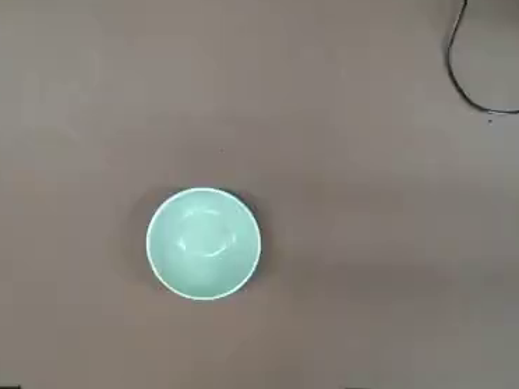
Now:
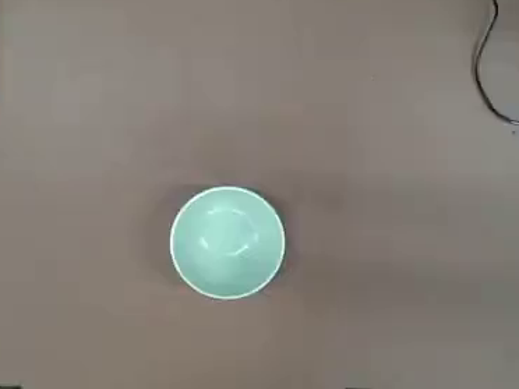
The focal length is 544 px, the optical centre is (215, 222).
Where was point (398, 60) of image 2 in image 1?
[368, 54]
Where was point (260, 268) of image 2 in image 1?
[238, 268]
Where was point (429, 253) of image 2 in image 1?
[409, 247]
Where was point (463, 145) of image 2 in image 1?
[439, 137]
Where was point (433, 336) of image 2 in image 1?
[418, 331]
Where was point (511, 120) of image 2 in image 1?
[486, 109]
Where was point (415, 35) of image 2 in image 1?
[384, 28]
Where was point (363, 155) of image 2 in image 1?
[338, 151]
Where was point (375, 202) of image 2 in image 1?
[353, 198]
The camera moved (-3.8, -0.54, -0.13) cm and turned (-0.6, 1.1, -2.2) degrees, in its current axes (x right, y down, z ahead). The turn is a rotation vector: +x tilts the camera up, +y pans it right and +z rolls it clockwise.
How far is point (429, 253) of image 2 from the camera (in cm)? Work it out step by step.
In image 1: (409, 247)
Lens distortion: small
Corrected for the turn = (409, 247) rotated by (0.6, -1.1, 2.2) degrees = (396, 248)
Disparity in x = 396 - 429 = -33 px
Pixels from centre = 396 - 215 = 181 px
Depth = (focal length * move right - pixels from centre * move ahead) / disparity = (544 * (-3.8) - 181 * (-0.13)) / (-33) = (-2067.2 - (-23.53)) / (-33) = -2043.67 / (-33) = 61.9 cm
